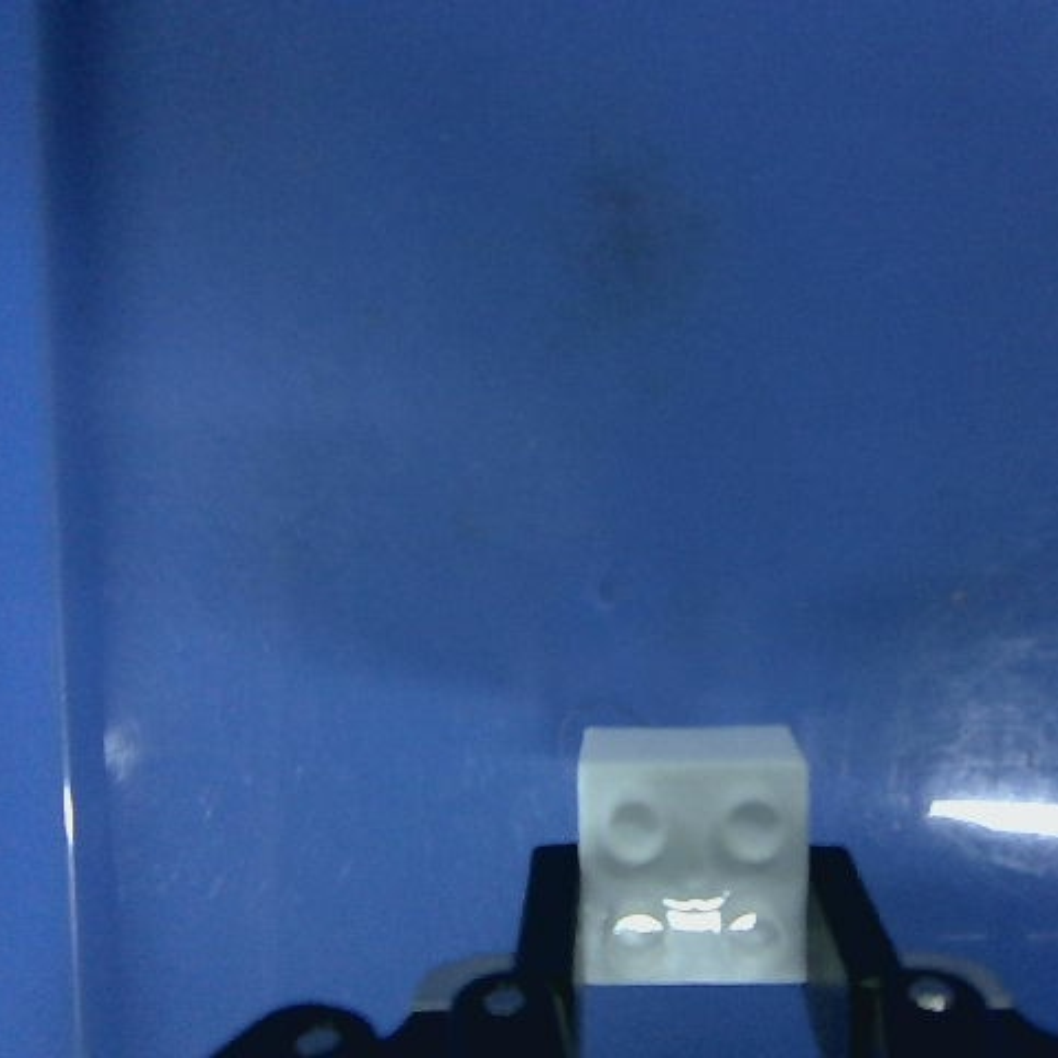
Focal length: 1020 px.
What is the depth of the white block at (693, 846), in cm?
14.5
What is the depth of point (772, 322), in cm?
18.9
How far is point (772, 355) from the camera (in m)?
0.189
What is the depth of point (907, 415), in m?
0.189
